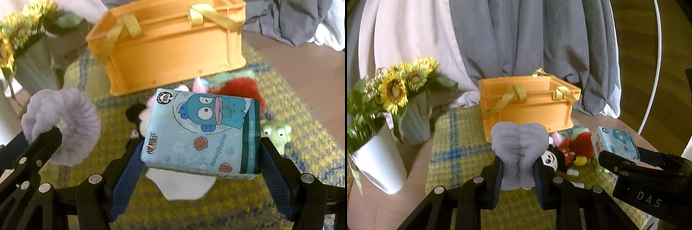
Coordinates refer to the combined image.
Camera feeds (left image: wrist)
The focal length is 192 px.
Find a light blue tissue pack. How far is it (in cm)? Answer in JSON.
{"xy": [204, 133], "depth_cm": 10.5}
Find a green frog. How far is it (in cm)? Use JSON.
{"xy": [278, 133], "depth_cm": 21.9}
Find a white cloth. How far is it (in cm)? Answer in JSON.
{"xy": [186, 182], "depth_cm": 20.9}
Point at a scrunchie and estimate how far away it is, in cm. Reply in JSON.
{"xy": [64, 120], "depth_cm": 13.2}
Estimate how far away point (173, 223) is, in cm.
18.5
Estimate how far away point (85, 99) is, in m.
0.145
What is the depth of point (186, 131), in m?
0.106
